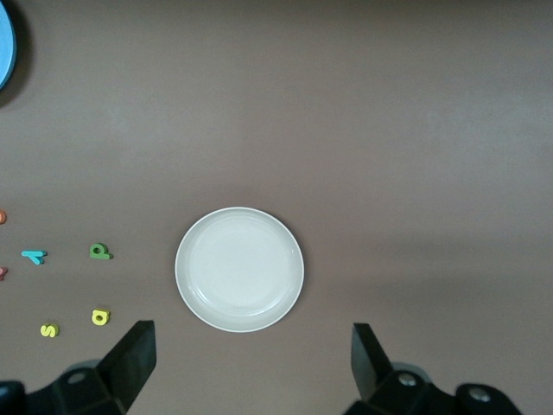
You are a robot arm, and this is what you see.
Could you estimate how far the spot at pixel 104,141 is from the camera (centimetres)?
52.3 cm.
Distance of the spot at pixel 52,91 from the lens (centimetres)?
51.7 cm.
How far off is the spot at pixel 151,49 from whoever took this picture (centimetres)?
50.5 cm.
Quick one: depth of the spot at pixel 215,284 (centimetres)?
53.6 cm.
